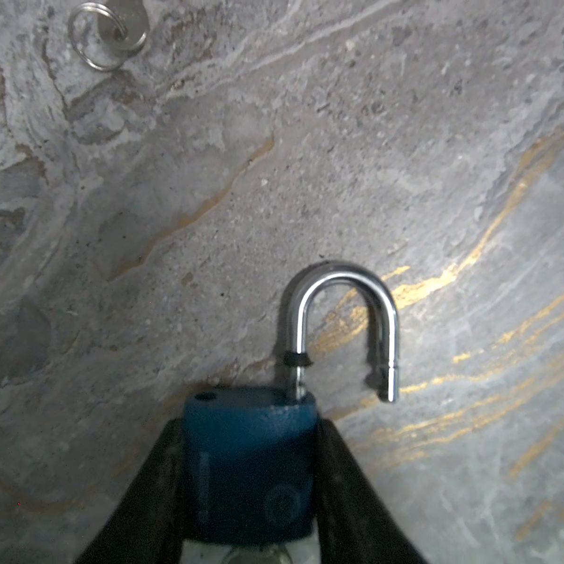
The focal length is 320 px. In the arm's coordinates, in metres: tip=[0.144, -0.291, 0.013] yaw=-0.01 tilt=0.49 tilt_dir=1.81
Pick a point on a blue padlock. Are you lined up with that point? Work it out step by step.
Blue padlock: pixel (248, 469)
Going straight down, the gripper lands at: (250, 446)
Error right in the image ≈ 0.002 m
Error up in the image ≈ 0.003 m
Image right, in the arm's axes = (cos(yaw), sin(yaw)) = (cos(-0.01), sin(-0.01)) = (1.000, -0.010)
Image up, in the arm's axes = (-sin(yaw), cos(yaw)) = (0.010, 1.000)
Move = error right × image right + error up × image up = 0.002 × (1.000, -0.010) + 0.003 × (0.010, 1.000) = (0.002, 0.003) m
New position = tip + move = (0.144, -0.291) + (0.002, 0.003) = (0.146, -0.288) m
Distance to move = √(0.002² + 0.003²) = 0.004 m
Lined up (within 0.02 m)? 0.004 < 0.02, so yes
